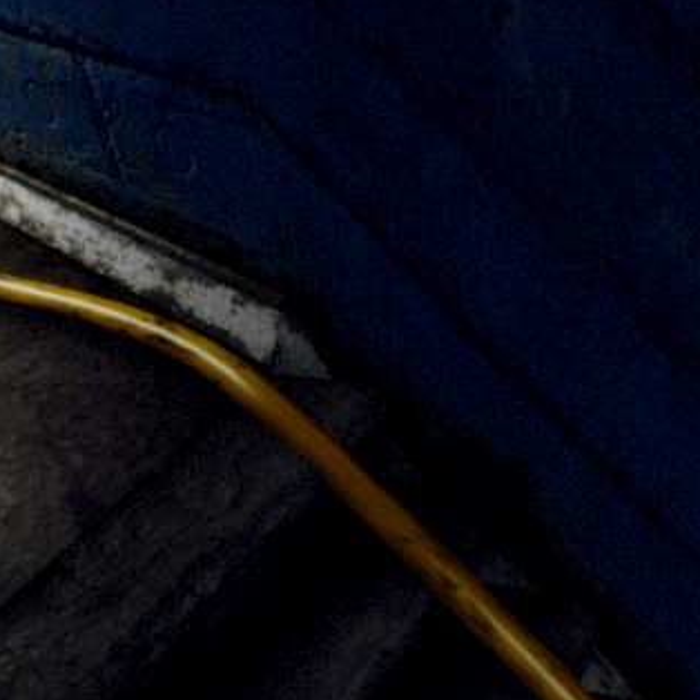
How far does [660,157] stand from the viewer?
0.88 meters

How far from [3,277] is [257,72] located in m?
1.03

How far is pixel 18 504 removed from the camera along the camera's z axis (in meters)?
1.40

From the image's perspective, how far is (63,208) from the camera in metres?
1.96

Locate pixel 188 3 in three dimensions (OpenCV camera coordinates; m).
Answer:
(-0.28, -0.58, 1.19)

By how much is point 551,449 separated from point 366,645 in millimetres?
493

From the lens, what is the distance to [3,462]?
4.85ft

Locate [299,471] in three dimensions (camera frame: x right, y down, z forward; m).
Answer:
(-0.11, 0.24, 1.41)

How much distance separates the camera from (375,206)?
121 cm

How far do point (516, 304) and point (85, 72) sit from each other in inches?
41.3

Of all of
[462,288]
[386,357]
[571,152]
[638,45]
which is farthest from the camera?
[386,357]

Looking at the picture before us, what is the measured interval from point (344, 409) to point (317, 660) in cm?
49

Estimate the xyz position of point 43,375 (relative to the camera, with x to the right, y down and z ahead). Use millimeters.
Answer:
(-763, 64, 1666)

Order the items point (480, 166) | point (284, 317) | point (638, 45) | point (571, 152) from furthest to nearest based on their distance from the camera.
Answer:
point (284, 317)
point (480, 166)
point (571, 152)
point (638, 45)

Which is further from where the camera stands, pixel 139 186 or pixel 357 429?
pixel 139 186

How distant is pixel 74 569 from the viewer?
1262 mm

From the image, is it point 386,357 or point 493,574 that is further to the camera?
point 493,574

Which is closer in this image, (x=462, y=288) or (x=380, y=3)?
(x=380, y=3)

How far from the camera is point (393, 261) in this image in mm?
1268

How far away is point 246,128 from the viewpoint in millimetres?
1290

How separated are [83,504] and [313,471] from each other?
1.56 ft

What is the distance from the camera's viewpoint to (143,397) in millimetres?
1592

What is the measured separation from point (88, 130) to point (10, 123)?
1.39 ft
